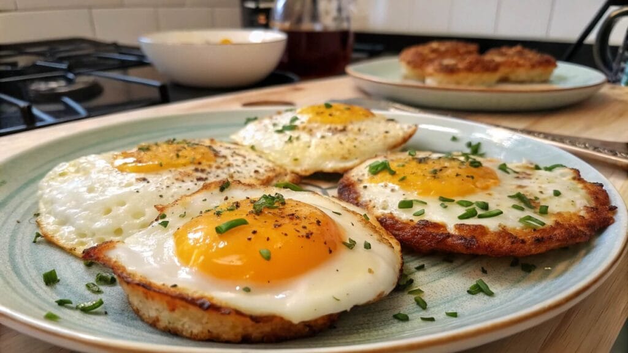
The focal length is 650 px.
[request] Give me the longest visible dimension of the browned crust @ column 501, row 236. Measure in cm. No need to be exact.
[reply] Looks like 12 centimeters.
[request] Calculate the distance from the toasted bread piece @ column 463, row 72 to the browned crust @ column 501, row 236. Measure in cm. No need to be exact.
[reply] roughly 25 centimeters
